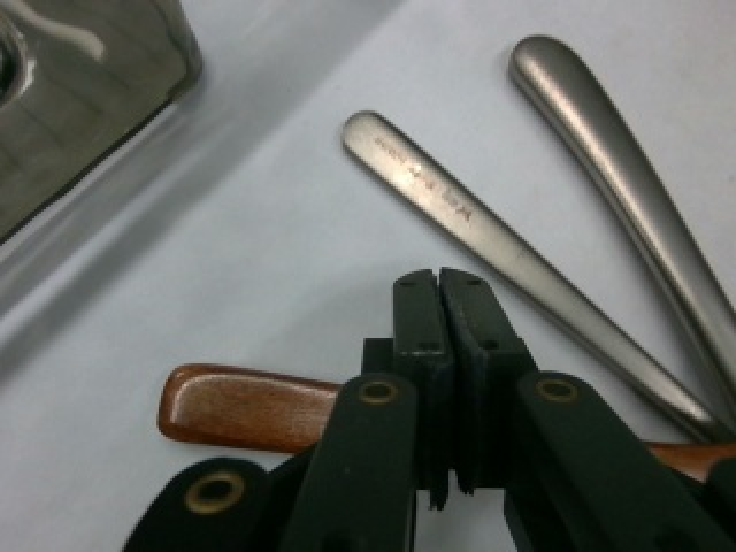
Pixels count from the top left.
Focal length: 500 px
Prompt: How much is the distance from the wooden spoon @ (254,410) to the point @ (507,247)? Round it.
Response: Roughly 7 cm.

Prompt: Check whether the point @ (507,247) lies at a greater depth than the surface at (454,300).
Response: Yes.

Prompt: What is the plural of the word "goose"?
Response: Geese

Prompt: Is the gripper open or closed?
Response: The gripper is closed or very nearly so, with its two fingertips side by side.

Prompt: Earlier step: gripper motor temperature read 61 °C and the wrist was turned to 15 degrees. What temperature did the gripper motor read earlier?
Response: The gripper motor read 61 °C.

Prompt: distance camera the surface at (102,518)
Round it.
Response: Roughly 10 cm.

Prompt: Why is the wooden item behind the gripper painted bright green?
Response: It isn't green; it's brown.

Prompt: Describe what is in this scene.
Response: A black gripper reaches over a pale surface where two silver metal handles and a brown wooden item are lying. Part of a shiny metal object with a rounded corner shows at the top left.

